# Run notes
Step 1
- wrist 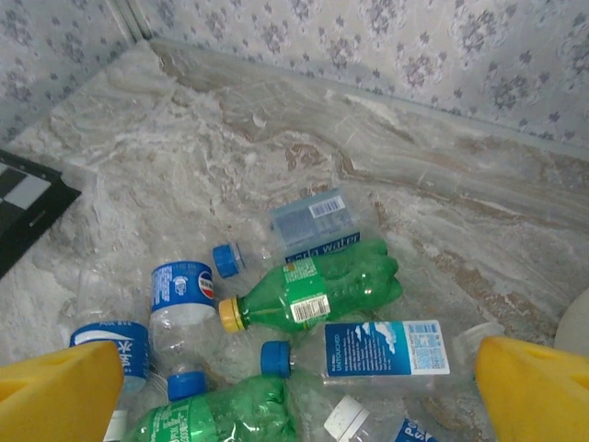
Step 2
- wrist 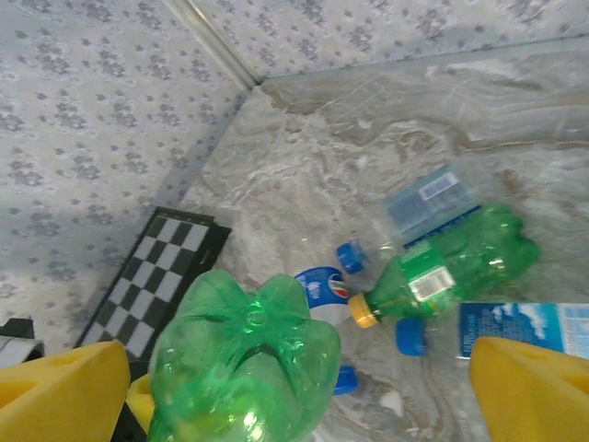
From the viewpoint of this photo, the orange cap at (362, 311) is 32.2 centimetres away.
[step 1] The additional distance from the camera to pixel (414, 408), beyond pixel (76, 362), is 21.7 centimetres.
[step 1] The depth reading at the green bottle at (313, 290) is 29.7 centimetres.
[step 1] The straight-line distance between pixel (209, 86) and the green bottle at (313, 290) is 41.1 centimetres.
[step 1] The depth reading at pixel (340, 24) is 48.6 centimetres.
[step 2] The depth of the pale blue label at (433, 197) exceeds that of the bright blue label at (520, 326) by 8.4 centimetres.
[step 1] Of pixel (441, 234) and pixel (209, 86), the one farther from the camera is pixel (209, 86).
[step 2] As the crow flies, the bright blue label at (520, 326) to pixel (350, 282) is 18.2 centimetres.
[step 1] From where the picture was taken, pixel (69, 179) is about 48.4 centimetres away.
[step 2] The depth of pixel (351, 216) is 44.3 centimetres.
